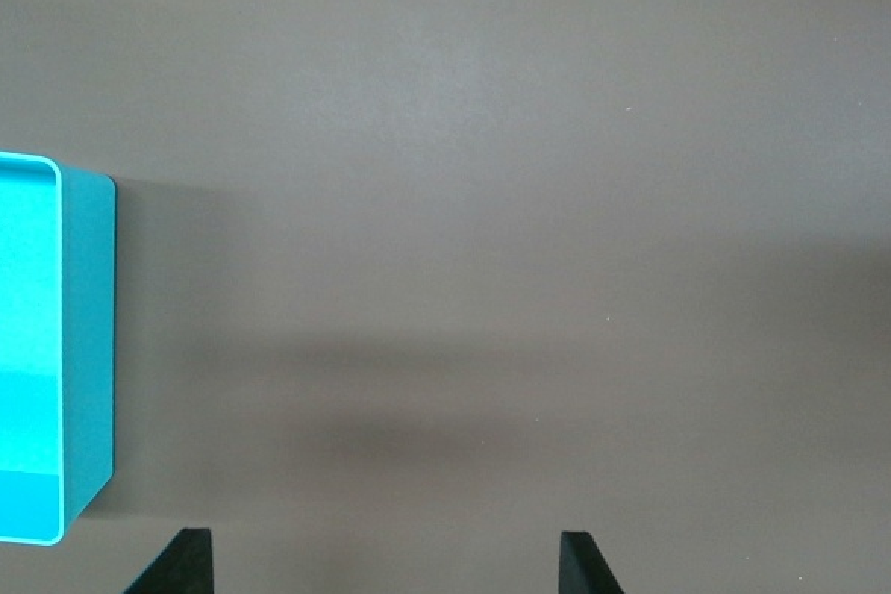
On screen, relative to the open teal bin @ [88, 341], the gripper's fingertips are lower.
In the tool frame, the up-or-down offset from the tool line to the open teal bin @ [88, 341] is 1.2 centimeters up.
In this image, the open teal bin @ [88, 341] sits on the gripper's left.
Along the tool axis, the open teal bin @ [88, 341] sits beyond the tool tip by 34.1 centimeters.
